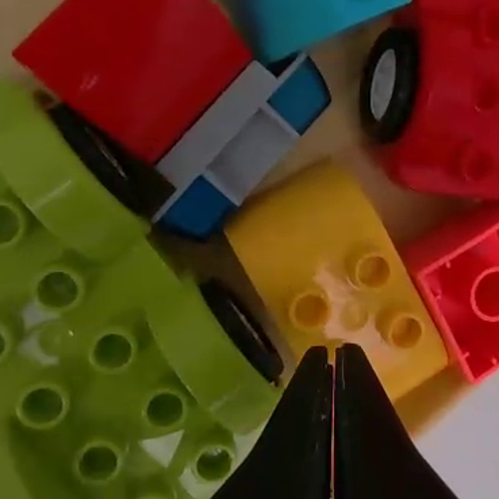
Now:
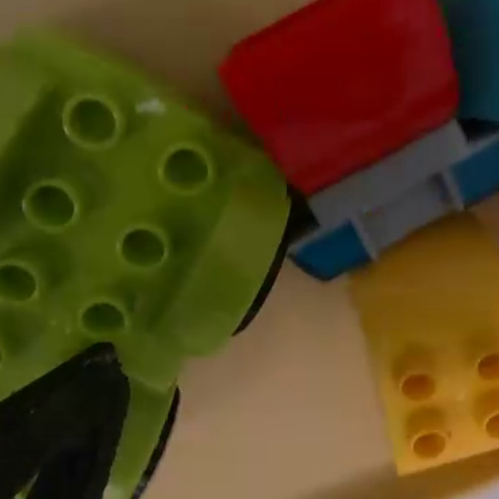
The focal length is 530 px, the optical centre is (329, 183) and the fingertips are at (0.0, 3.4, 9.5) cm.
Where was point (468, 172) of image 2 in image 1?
[285, 101]
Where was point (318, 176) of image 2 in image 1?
[157, 144]
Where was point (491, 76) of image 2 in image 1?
[268, 18]
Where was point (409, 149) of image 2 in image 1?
[225, 95]
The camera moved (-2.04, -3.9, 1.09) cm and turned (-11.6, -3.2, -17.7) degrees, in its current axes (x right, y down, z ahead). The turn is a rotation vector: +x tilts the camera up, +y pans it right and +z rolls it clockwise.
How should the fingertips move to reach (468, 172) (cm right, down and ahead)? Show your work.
In image 1: (285, 101)
Lens distortion: small
With the camera's turn undone = (285, 101) rotated by (11.6, 3.2, 17.7) degrees = (358, -18)
Parallax in y = -18 - 172 = -190 px
Pixels from centre = -18 - 183 = -201 px
Depth = (focal length * move down - pixels from centre * move ahead) / parallax = (530 * (-3.9) - (-201) * 1.09) / (-190) = (-2067 - (-219.09)) / (-190) = -1847.91 / (-190) = 9.7 cm
Right of the camera = (x - centre x) * depth / focal length = (468 - 329) * 9.7 / 530 = 2.5 cm
Down from the camera = (y - centre y) * depth / focal length = (172 - 183) * 9.7 / 530 = -0.2 cm
From the fingertips = (right, down, depth) - fingertips = (2.5, -0.2, 9.7) - (0.0, 3.4, 9.5) = (2.5, -3.6, 0.2) cm
Between the fingers? no
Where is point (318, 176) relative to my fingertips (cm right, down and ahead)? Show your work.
In image 1: (157, 144)
Lens distortion: small
With the camera's turn undone = (157, 144) rotated by (11.6, 3.2, 17.7) degrees = (219, -12)
Parallax in y = -12 - 176 = -188 px
Pixels from centre = -12 - 183 = -195 px
Depth = (focal length * move down - pixels from centre * move ahead) / parallax = (530 * (-3.9) - (-195) * 1.09) / (-188) = (-2067 - (-212.55)) / (-188) = -1854.45 / (-188) = 9.9 cm
Right of the camera = (x - centre x) * depth / focal length = (318 - 329) * 9.9 / 530 = -0.2 cm
Down from the camera = (y - centre y) * depth / focal length = (176 - 183) * 9.9 / 530 = -0.1 cm
From the fingertips = (right, down, depth) - fingertips = (-0.2, -0.1, 9.9) - (0.0, 3.4, 9.5) = (-0.2, -3.5, 0.4) cm
Between the fingers? no
